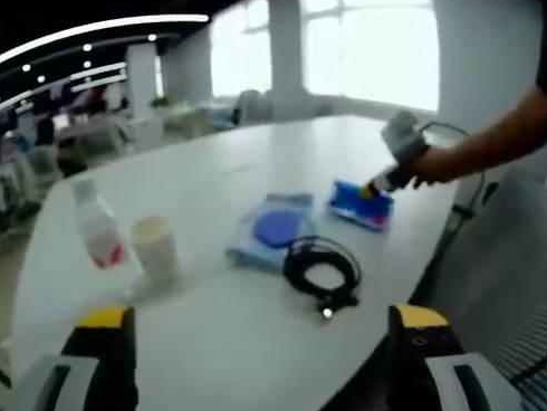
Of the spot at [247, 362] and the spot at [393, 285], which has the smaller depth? spot at [247, 362]
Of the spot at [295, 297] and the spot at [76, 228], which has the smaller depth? spot at [295, 297]
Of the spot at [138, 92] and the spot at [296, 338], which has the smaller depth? spot at [296, 338]
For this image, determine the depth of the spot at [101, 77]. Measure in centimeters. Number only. 405.1
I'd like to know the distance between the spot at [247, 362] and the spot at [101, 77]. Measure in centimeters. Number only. 659.4
